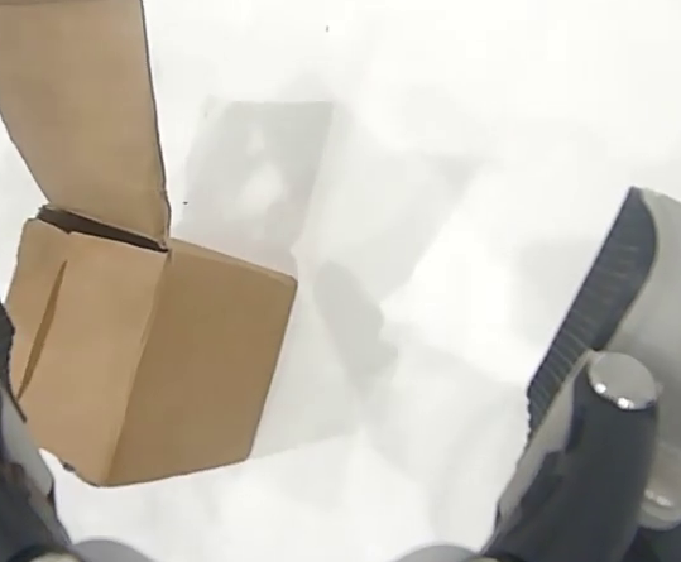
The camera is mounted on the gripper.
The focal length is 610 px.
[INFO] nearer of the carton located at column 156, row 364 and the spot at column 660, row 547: spot at column 660, row 547
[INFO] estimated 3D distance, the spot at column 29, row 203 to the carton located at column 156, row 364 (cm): 21.2
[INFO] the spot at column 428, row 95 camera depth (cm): 24.4
